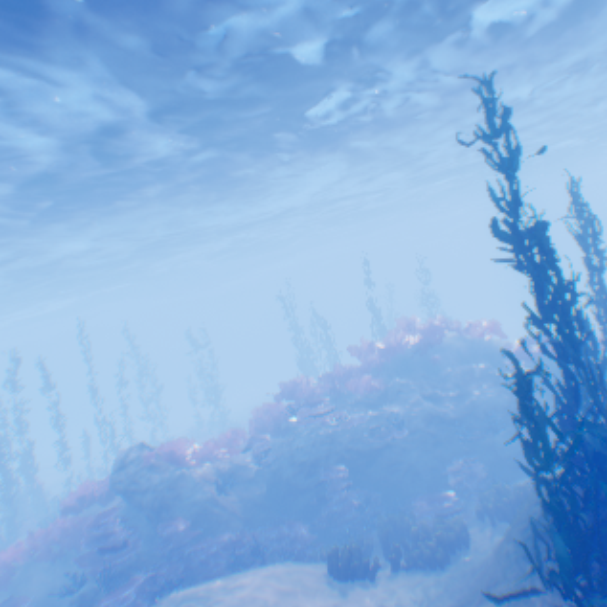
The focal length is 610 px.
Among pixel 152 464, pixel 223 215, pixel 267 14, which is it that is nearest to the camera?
pixel 267 14

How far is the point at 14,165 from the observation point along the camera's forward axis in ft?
63.3

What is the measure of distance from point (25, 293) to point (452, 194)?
35577mm

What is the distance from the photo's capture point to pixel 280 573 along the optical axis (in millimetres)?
13360

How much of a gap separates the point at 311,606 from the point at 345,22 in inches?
497

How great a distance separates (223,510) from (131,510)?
11.7 feet

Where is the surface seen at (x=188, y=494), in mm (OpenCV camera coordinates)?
(-2876, 4673, 17076)

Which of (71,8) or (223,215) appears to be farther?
(223,215)

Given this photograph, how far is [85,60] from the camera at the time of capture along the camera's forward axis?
1345 cm

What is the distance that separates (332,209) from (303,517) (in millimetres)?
29242

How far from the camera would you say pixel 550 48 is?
20.1 meters

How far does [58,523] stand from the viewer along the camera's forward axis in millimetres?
18170

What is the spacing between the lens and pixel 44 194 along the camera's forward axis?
76.1 ft

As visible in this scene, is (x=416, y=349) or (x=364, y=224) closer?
(x=416, y=349)

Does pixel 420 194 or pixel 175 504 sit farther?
pixel 420 194

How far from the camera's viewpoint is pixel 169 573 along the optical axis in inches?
588

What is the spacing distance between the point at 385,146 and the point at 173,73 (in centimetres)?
1563

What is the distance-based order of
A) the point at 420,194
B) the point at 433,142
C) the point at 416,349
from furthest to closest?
1. the point at 420,194
2. the point at 433,142
3. the point at 416,349

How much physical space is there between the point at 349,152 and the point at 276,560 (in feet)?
61.7

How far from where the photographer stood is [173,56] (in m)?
14.2

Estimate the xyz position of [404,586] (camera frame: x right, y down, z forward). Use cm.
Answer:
(205, 536, 1310)

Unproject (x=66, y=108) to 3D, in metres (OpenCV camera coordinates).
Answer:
(-6.22, -5.24, 15.83)

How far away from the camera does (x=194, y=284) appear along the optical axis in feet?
246
